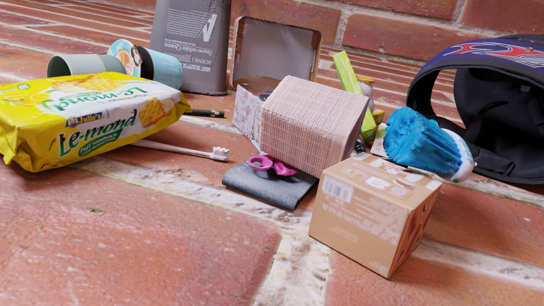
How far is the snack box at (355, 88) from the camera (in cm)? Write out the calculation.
Edge pixels: (338, 52), (372, 140)
Physical size parallel to the image plane ≈ 17.3 cm
Size in the image = √((372 - 338)² + (140 - 52)²) = 94 px
Focal length ≈ 390 px
Depth = focal length · physical size / size in the image = 390 · 17.3 / 94 = 71.8 cm
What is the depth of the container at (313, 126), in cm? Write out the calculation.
Edge pixels: (260, 107), (358, 136)
Physical size parallel to the image plane ≈ 12.6 cm
Size in the image = √((358 - 260)² + (136 - 107)²) = 102 px
Depth = focal length · physical size / size in the image = 390 · 12.6 / 102 = 48.2 cm
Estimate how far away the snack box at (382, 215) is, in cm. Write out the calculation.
Edge pixels: (317, 189), (424, 231)
Physical size parallel to the image plane ≈ 11.9 cm
Size in the image = √((424 - 317)² + (231 - 189)²) = 115 px
Depth = focal length · physical size / size in the image = 390 · 11.9 / 115 = 40.4 cm
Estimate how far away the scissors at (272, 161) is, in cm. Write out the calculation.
Edge pixels: (253, 156), (293, 175)
Physical size parallel to the image plane ≈ 6.0 cm
Size in the image = √((293 - 253)² + (175 - 156)²) = 44 px
Depth = focal length · physical size / size in the image = 390 · 6.0 / 44 = 53.2 cm
